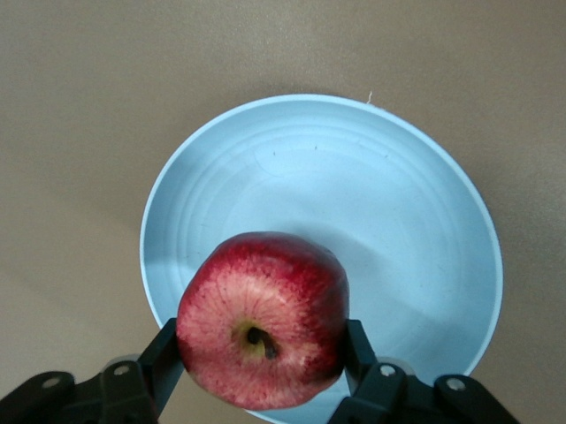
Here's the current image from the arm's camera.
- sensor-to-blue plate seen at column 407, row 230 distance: 18.4 cm
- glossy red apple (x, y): column 263, row 321
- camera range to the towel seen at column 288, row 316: no towel in this image
